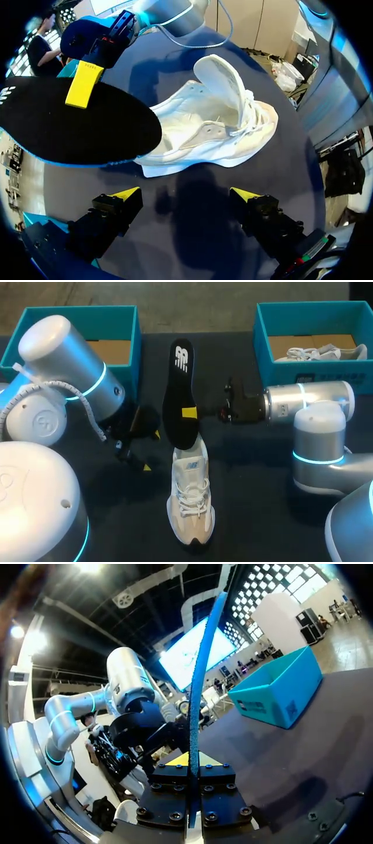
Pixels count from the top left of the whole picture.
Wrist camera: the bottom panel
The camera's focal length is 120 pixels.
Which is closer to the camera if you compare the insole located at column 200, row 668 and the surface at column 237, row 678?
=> the insole located at column 200, row 668
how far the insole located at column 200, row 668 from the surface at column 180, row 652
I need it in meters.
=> 1.788m
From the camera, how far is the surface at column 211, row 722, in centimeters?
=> 376.7cm
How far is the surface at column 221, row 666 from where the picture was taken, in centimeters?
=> 616.0cm
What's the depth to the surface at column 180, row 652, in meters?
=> 1.673m
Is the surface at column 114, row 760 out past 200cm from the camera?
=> no
